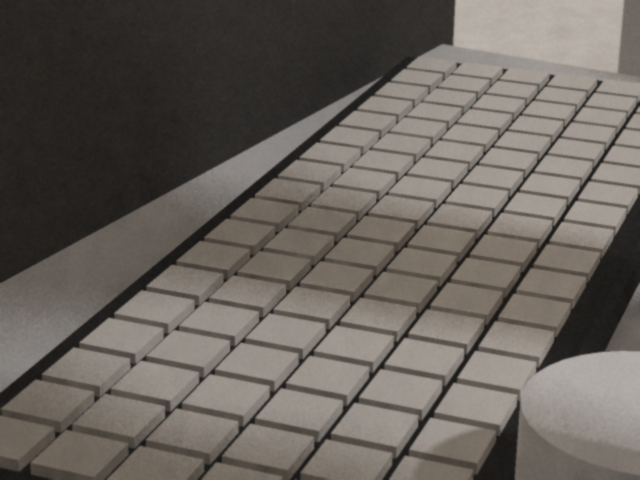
The camera sees point (321,412) at a depth of 0.388 m.
In camera coordinates, the keyboard @ (361,296) has a depth of 0.456 m.
Relative to the camera, point (278,207) sits at a depth of 0.508 m.
The range from the camera to point (442,442) is 0.376 m.
Along the camera's viewing axis, point (569,305) is 0.445 m out.
The depth at point (492,435) is 0.379 m.
When point (465,243) and point (150,470) are compared by camera distance, the farther is point (465,243).
